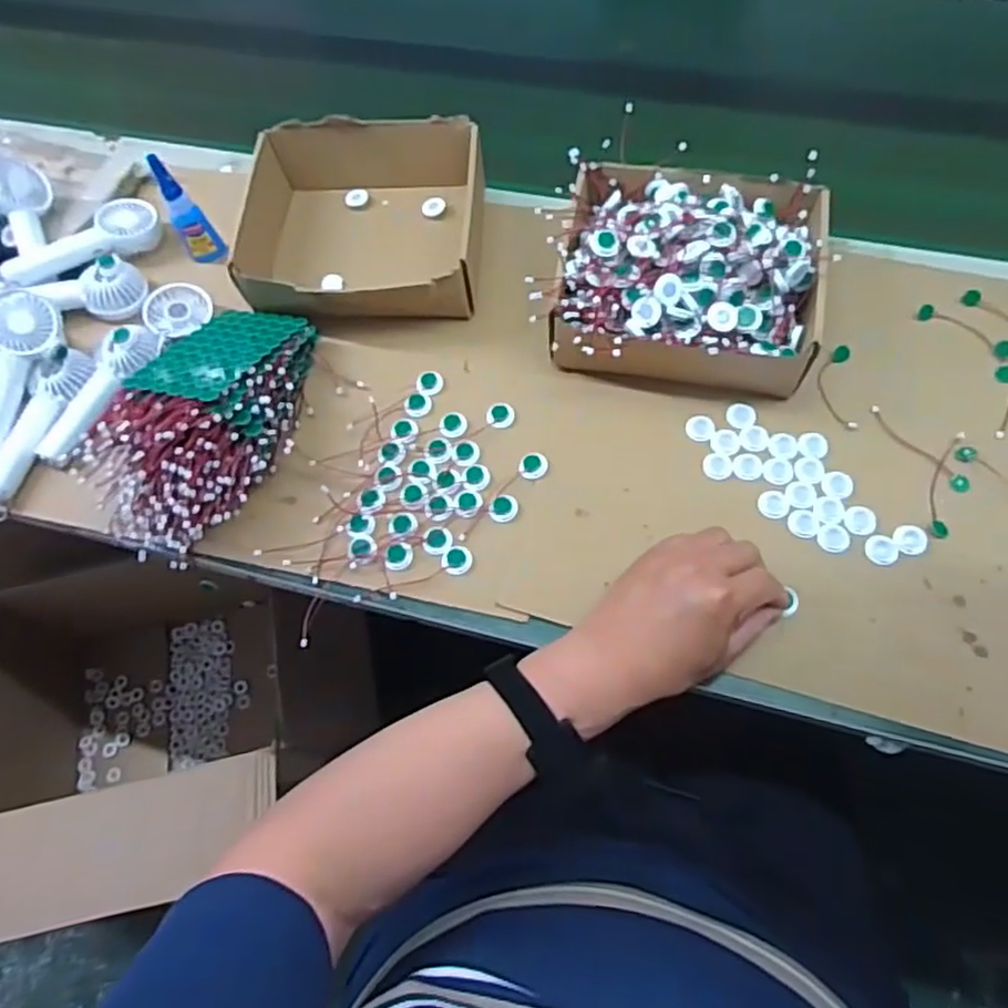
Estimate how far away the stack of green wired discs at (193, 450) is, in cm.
58.7
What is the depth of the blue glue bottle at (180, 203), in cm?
68.0
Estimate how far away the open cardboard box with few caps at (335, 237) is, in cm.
67.4
